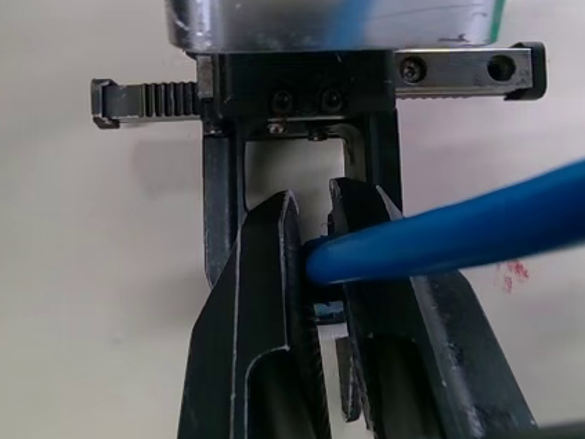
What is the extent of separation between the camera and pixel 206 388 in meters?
0.064

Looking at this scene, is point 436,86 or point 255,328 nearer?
point 255,328

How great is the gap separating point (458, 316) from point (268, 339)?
0.023 m

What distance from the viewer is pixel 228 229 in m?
0.120

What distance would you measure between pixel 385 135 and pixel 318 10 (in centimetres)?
5.4

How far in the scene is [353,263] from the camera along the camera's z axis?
0.069 meters

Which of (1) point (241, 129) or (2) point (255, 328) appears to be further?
(1) point (241, 129)

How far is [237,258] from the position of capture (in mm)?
80

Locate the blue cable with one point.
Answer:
(549, 201)

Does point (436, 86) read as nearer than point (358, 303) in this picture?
No

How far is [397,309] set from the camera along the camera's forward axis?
6.7 cm

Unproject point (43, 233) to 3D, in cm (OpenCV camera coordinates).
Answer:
(-7.1, 0.4, 15.2)

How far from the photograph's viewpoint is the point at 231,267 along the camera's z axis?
7.8 centimetres

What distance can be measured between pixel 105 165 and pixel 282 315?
0.350 feet

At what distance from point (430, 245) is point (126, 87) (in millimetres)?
98

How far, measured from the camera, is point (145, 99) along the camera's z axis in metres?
0.131

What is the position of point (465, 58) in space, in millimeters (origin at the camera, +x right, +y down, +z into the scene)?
(40, -37, 125)

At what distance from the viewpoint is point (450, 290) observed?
6.9cm
